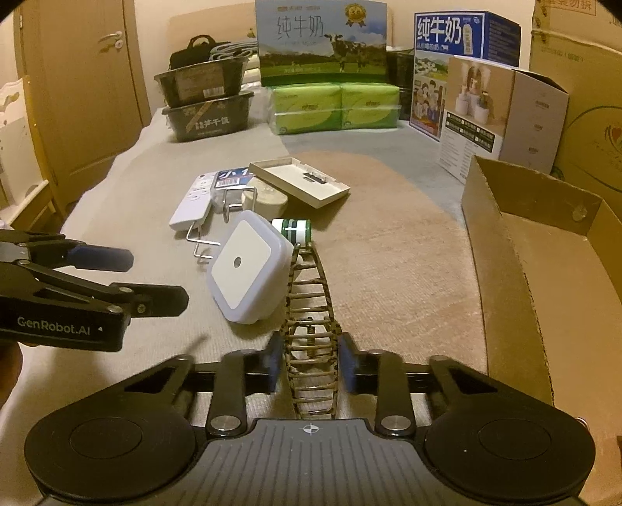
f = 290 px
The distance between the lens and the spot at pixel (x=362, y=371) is 9.2 cm.
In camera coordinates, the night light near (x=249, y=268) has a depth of 18.3 cm.
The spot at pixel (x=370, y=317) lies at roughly 20.2 cm from the camera.
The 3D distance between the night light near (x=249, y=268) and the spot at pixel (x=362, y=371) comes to 11.2 cm.
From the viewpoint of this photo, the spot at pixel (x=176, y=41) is 110.8 cm away.
